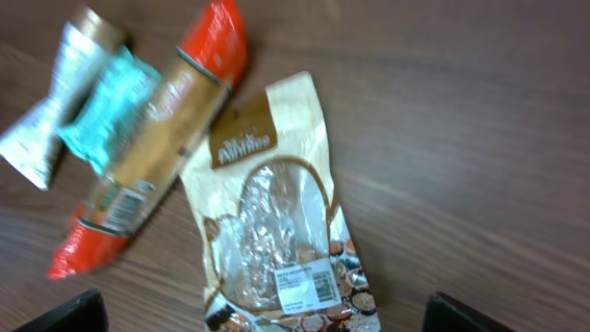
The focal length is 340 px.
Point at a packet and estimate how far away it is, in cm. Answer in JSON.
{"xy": [288, 291], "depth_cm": 28.4}
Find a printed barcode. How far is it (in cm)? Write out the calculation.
Position in the image: (321, 277)
Edges: (319, 272), (327, 300)
Size in pixels = sqrt((327 - 319)^2 + (300 - 272)^2) = 29 px
True size: about 2.3 cm
Distance from the camera = focal length * true size / size in pixels = 340 * 2.3 / 29 = 27.0 cm
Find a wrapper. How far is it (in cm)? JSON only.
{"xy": [27, 145], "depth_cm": 39.5}
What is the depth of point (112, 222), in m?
0.33
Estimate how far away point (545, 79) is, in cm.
26.9
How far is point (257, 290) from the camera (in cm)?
29.6
